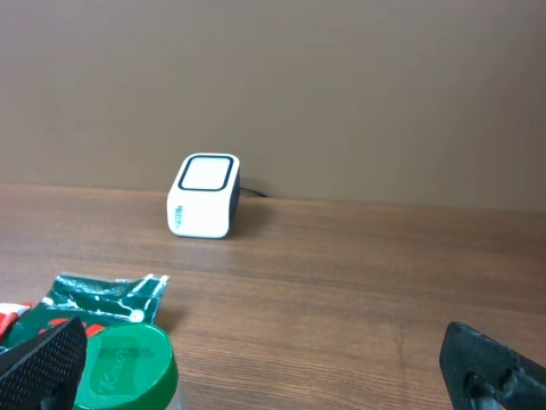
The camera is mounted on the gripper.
- Which is nearer in depth, pixel (466, 314) or pixel (47, 46)?
(a) pixel (47, 46) (b) pixel (466, 314)
- (b)
- Quick one: depth of pixel (521, 171)?
(a) 1654 mm (b) 575 mm (c) 976 mm (d) 339 mm
- (b)
- Does pixel (59, 138) appear closer to the camera than pixel (429, 140) in this picture?
(a) Yes (b) No
- (b)
- What's the as-the-crow-flies distance from pixel (466, 314) to pixel (329, 289)?
(a) 65 mm (b) 142 mm
- (b)
- Out of pixel (329, 289) and pixel (214, 68), which is closer in?
(a) pixel (329, 289) (b) pixel (214, 68)
- (a)
- Say how far pixel (59, 138) is from pixel (47, 46).
(a) 312 mm (b) 159 mm (c) 614 mm
- (b)
